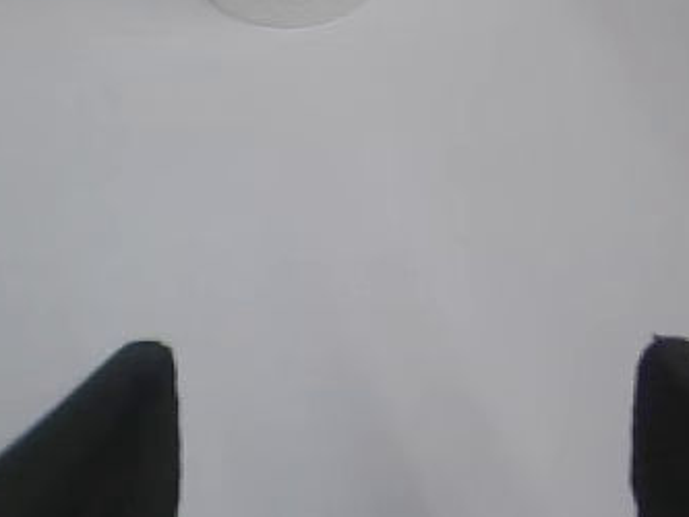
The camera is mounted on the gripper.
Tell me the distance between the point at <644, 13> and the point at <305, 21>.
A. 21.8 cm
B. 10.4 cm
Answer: B
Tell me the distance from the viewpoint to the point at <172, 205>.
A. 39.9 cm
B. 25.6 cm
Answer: B
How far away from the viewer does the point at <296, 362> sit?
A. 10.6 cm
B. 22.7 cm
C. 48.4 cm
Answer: B
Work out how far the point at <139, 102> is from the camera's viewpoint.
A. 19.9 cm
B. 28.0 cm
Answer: B
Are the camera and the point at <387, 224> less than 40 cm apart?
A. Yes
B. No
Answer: A
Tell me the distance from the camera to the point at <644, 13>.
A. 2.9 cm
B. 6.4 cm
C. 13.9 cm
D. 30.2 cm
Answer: D
